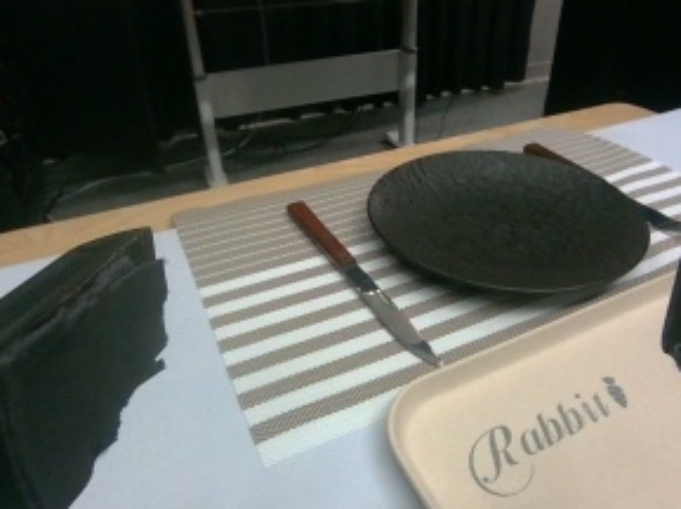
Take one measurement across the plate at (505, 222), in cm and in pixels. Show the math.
Physical size ~ 20.3 cm
Edge pixels: (367, 206), (648, 237)
Apparent size = sqrt((648 - 367)**2 + (237 - 206)**2) = 283 px
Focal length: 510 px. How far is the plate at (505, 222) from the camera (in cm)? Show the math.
Distance from the camera = focal length * physical size / apparent size = 510 * 20.3 / 283 = 36.6 cm
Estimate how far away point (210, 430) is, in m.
0.255
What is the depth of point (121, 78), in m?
1.504
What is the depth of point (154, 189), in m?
1.812
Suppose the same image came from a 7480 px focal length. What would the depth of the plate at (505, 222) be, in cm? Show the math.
Distance from the camera = focal length * physical size / apparent size = 7480 * 20.3 / 283 = 536.6 cm
